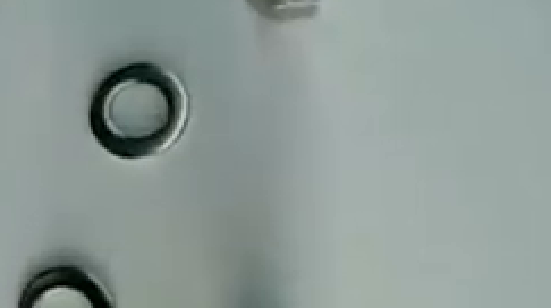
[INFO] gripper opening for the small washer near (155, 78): 3 centimetres
